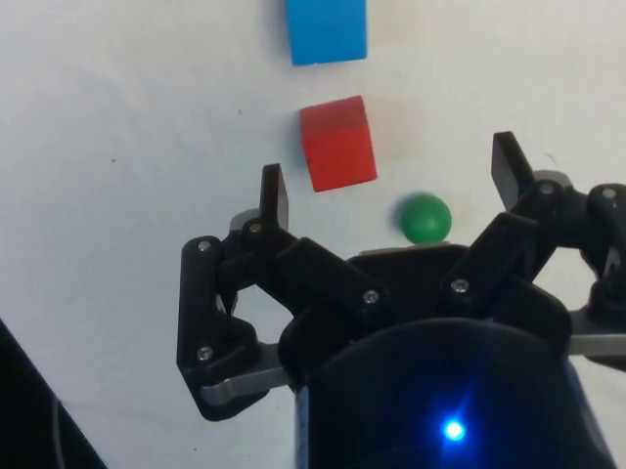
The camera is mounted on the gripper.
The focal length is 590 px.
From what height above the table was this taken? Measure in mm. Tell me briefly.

The camera is 431 millimeters above the table.

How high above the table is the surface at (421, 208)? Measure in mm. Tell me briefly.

The surface at (421, 208) is 28 millimeters above the table.

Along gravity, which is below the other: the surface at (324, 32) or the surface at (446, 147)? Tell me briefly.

The one that's lower is the surface at (446, 147).

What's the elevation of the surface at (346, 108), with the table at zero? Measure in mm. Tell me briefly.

Measured up from the table, the surface at (346, 108) is at 18 millimeters.

